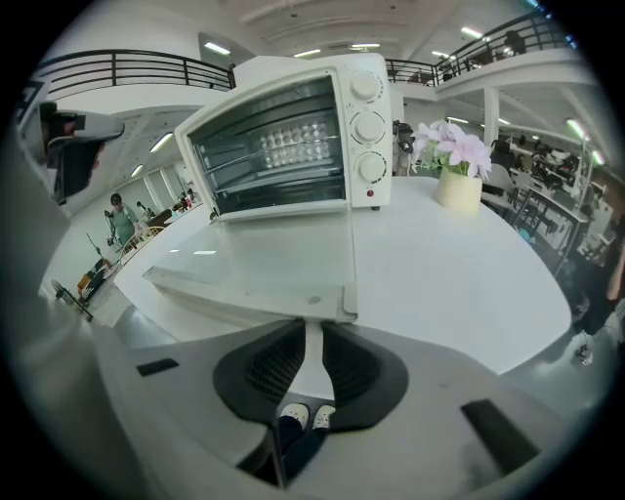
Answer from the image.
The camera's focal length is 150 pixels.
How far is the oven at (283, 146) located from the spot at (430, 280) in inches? around 21 inches
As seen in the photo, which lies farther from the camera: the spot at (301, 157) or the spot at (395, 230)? the spot at (301, 157)
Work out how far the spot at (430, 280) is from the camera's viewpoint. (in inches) around 6 inches
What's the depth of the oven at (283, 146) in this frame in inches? around 17 inches
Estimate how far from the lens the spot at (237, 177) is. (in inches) around 16 inches
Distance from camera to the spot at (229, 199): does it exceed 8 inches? yes
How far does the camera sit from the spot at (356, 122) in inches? around 7 inches
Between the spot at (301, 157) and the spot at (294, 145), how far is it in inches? around 2 inches
